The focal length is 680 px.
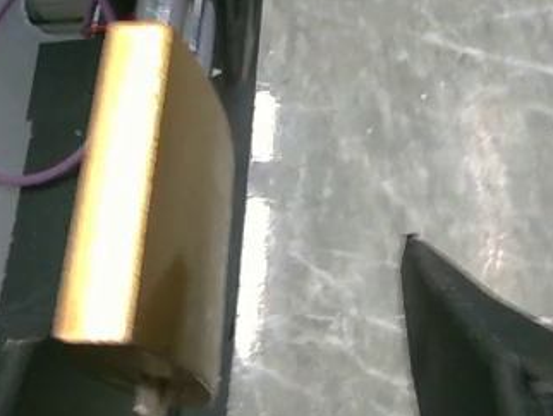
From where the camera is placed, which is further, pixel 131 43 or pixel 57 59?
pixel 57 59

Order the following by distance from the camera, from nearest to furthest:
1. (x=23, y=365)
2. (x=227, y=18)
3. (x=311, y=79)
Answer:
1. (x=23, y=365)
2. (x=227, y=18)
3. (x=311, y=79)

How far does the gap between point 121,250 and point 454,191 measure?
0.37m

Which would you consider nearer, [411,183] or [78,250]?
[78,250]

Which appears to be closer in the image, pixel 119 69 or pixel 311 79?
pixel 119 69

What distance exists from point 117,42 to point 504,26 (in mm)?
423

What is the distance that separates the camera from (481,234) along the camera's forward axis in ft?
1.37

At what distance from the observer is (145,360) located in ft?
0.29

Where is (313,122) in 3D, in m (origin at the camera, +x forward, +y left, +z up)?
(0.461, -0.025, 0.058)

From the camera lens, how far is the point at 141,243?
0.275 ft

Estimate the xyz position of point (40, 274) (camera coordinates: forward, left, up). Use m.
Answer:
(0.451, 0.155, -0.043)

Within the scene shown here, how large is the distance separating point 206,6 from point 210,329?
8.5 centimetres

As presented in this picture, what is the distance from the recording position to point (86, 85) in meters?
0.49

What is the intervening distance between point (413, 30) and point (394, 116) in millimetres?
69

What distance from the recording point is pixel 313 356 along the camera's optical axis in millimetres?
412

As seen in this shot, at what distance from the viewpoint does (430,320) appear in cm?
10.6

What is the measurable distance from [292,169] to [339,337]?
0.377 ft

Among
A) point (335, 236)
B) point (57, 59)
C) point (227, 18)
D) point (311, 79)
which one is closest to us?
point (227, 18)

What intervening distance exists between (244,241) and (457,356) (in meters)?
0.35

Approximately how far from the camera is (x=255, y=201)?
44.9cm

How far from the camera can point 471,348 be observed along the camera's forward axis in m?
0.09

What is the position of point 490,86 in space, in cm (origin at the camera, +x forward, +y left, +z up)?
(44.9, -14.4, 8.2)

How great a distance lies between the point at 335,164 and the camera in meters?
0.45
